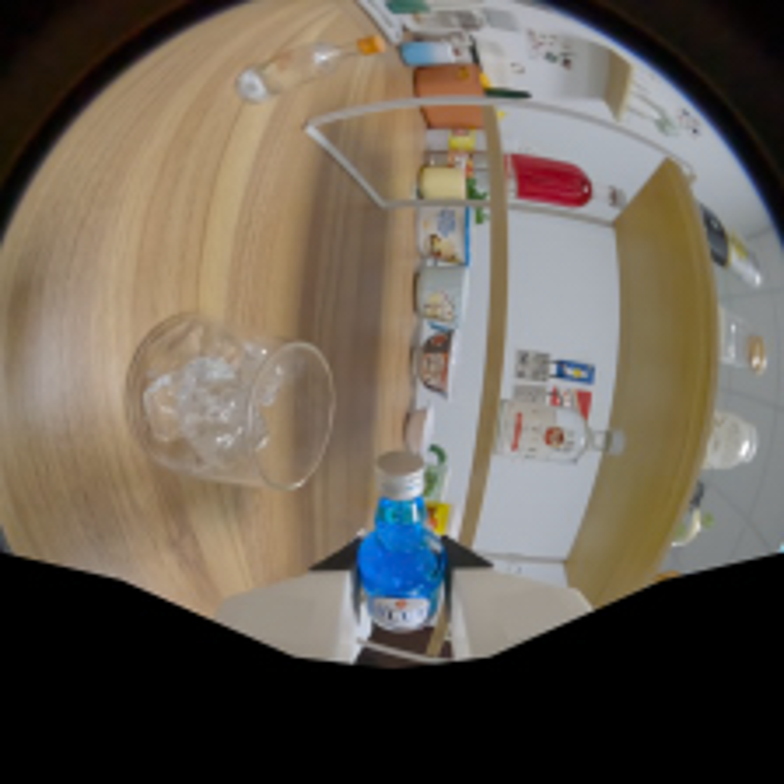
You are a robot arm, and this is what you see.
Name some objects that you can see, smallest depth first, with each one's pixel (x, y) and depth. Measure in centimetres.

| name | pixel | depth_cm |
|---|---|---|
| clear glass cup | [204, 400] | 9.6 |
| clear glass bottle | [540, 432] | 17.3 |
| yellow cup | [435, 183] | 50.8 |
| ceramic mug | [442, 229] | 50.8 |
| ceramic mug | [442, 292] | 53.8 |
| ceramic mug | [435, 358] | 55.8 |
| ceramic mug | [418, 425] | 61.1 |

